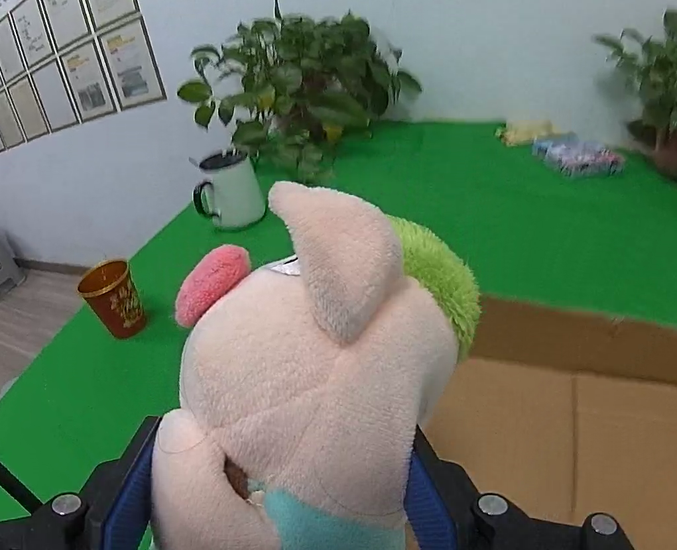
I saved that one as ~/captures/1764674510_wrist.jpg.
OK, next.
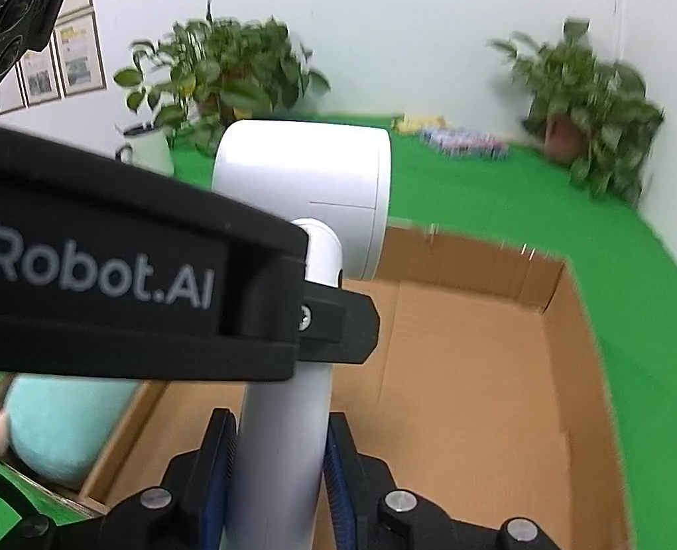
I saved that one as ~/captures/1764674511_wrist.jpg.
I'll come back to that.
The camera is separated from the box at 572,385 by 12.0in.
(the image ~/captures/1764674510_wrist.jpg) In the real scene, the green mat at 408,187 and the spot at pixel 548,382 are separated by 15.8in, point to point.
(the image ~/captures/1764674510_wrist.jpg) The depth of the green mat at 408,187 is 24.9in.
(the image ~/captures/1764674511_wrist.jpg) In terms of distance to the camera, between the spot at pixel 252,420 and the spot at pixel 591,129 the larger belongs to the spot at pixel 591,129.
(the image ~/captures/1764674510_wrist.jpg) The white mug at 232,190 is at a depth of 21.6in.
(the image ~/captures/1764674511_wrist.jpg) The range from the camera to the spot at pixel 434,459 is 10.8in.
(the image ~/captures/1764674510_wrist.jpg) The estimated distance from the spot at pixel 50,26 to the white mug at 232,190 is 43.7in.
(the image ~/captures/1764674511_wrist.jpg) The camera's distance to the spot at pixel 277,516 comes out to 3.7in.
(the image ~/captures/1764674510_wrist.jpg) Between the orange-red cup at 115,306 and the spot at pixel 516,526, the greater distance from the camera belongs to the orange-red cup at 115,306.
